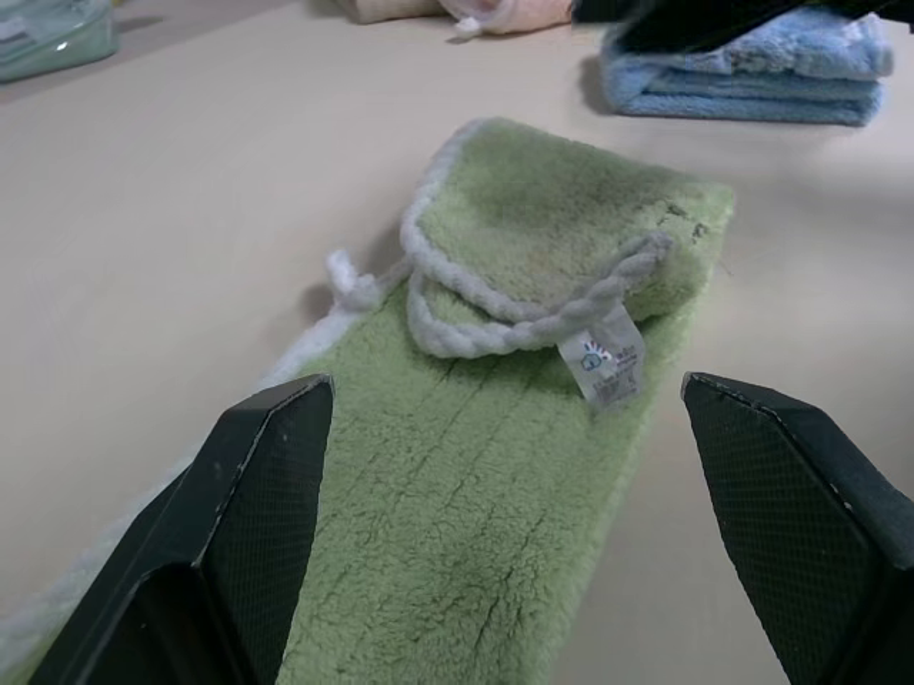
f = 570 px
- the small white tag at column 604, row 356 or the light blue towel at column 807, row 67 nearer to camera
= small white tag
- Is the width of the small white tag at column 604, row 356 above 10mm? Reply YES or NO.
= YES
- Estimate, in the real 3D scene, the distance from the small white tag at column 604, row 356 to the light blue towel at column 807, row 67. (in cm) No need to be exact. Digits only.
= 28
